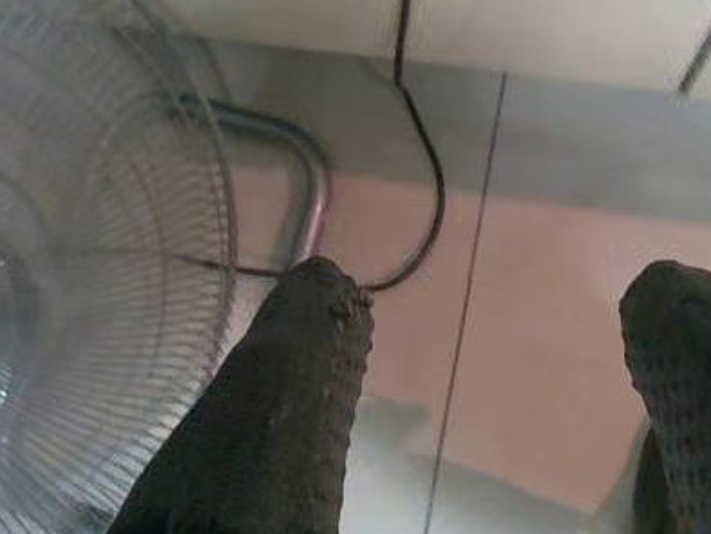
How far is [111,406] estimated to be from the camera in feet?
1.44

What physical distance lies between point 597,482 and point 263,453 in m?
0.60

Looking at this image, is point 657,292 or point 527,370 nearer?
point 657,292

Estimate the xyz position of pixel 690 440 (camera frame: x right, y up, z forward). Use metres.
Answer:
(0.037, -0.019, 0.077)

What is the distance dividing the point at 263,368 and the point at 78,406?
38.7cm

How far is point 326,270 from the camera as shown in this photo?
0.10m

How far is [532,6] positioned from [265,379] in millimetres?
448

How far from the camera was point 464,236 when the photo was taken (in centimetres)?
65.9

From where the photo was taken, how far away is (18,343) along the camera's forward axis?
0.39 m

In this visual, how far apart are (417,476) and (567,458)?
0.437 feet

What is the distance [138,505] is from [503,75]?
0.64 metres

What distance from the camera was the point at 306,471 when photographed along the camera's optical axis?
69 mm

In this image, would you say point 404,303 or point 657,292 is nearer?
point 657,292

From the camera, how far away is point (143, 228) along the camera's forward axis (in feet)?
1.42

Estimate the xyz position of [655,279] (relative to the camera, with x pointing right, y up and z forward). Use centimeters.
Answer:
(4.0, -0.2, 9.1)

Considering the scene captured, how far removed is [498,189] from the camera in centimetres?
65.1

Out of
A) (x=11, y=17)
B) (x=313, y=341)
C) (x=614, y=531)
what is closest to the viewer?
(x=313, y=341)

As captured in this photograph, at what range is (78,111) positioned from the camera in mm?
396

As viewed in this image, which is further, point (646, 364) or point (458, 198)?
point (458, 198)

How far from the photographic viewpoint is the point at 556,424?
617mm

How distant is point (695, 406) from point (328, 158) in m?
0.63

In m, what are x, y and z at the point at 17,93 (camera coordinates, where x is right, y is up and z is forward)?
(-0.165, 0.086, 0.374)

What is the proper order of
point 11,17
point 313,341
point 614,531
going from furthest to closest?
point 614,531 → point 11,17 → point 313,341
